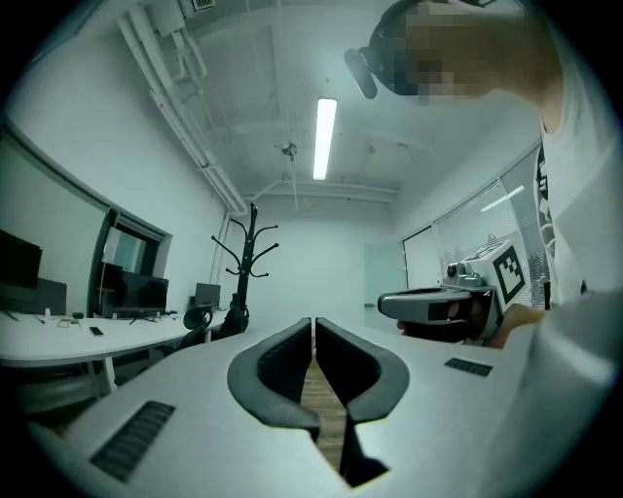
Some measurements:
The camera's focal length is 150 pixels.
**Depth estimate for the branching hooks at (249,245), please.**
0.8 meters

**How much distance separates the camera from the spot at pixel (334,181)?**
3.2 meters

**From this vantage point, how far off is the spot at pixel (271,295)?**
2.8 meters

**Estimate how far from the lens the spot at pixel (287,247) is.**
3.1 meters

**Depth estimate for the spot at pixel (305,260), please.**
3.0 meters

**From where this photo was taken, how far away is the spot at pixel (384,231)?**
3.3 meters

**Camera-to-spot at pixel (189,230) range?**
1.9 meters

**Need depth of the spot at pixel (339,138) from the camera.**
2.2 meters

